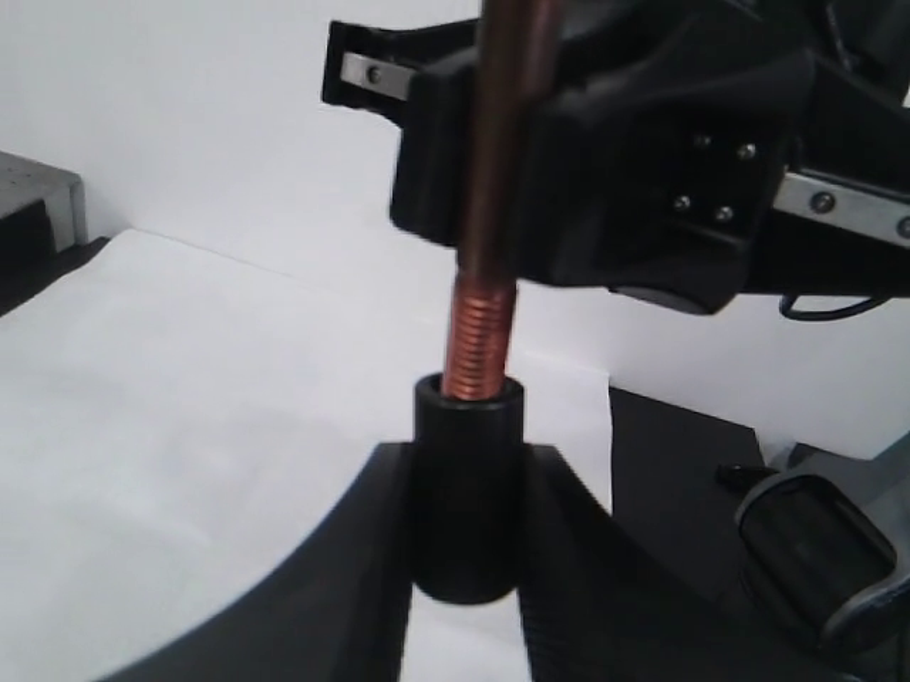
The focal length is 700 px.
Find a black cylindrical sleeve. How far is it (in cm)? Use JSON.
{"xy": [468, 485], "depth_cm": 10.4}
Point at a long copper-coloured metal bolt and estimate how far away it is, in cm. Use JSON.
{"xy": [484, 320], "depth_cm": 10.3}
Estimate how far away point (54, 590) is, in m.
0.458
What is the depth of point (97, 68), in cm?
67.3
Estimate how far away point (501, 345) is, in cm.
10.6
